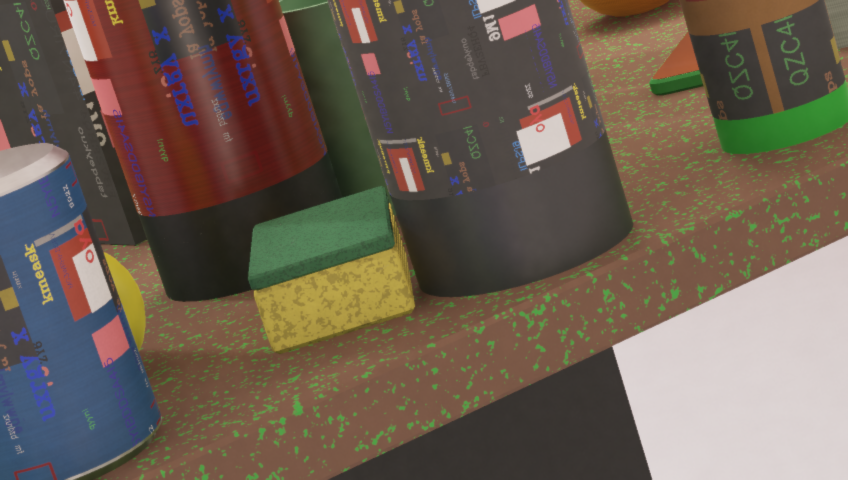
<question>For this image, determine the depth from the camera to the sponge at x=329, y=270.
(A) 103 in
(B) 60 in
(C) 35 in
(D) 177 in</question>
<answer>(C)</answer>
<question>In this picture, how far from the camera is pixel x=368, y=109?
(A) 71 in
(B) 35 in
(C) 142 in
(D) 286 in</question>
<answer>(B)</answer>
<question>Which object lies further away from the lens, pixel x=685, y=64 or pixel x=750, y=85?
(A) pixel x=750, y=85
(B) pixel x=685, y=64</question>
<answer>(B)</answer>
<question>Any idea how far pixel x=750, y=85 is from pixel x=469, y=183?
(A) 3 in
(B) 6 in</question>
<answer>(B)</answer>
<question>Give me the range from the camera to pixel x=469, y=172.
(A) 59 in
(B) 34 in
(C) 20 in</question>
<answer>(B)</answer>
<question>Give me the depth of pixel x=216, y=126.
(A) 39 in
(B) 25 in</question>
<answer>(A)</answer>
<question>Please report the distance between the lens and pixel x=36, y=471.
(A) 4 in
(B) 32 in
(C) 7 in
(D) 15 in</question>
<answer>(B)</answer>
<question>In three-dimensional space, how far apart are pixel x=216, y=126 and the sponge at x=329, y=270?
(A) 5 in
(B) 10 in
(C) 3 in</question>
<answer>(A)</answer>
